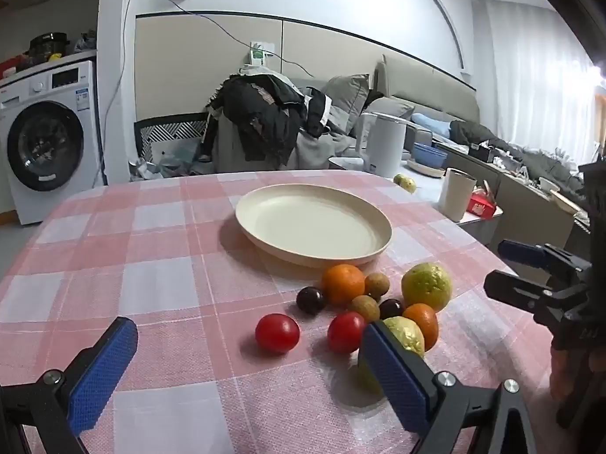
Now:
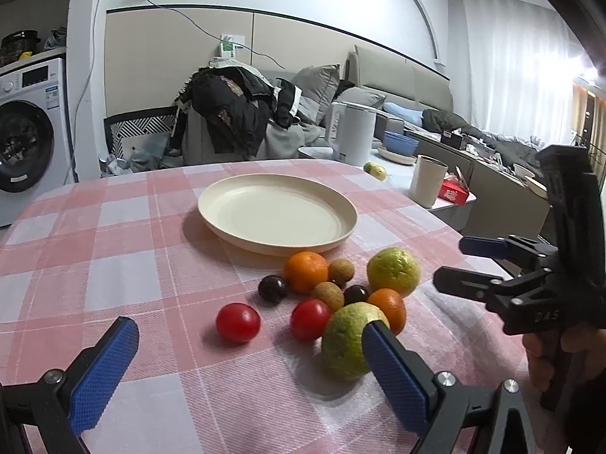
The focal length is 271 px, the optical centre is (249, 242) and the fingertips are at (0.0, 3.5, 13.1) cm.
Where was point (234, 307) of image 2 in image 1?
[274, 318]
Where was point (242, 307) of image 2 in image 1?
[281, 318]
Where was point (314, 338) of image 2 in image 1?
[351, 351]
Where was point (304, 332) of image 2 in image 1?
[342, 345]
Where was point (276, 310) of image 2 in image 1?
[313, 321]
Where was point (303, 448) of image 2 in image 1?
out of view
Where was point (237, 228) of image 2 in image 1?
[274, 238]
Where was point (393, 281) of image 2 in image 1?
[427, 296]
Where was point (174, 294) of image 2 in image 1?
[211, 302]
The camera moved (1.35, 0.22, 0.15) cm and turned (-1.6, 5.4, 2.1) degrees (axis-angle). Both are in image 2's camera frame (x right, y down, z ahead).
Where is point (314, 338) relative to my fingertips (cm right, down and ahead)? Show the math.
In image 1: (351, 351)
Lens distortion: too large to triangulate
Depth by eye ≈ 19.2 cm
Right of the camera ≈ 4.9 cm
Down from the camera ≈ 7.3 cm
From the fingertips = (right, down, depth) - fingertips = (4.9, 7.3, 19.2) - (0.0, 3.5, 13.1) = (4.9, 3.8, 6.1) cm
If I closed now, would that point be between the fingertips? no
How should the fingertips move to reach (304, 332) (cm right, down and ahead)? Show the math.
In image 1: (342, 345)
Lens distortion: too large to triangulate
Depth by eye ≈ 19.1 cm
Right of the camera ≈ 4.1 cm
Down from the camera ≈ 6.7 cm
From the fingertips = (right, down, depth) - fingertips = (4.1, 6.7, 19.1) - (0.0, 3.5, 13.1) = (4.1, 3.2, 6.0) cm
If I closed now, would that point be between the fingertips? no
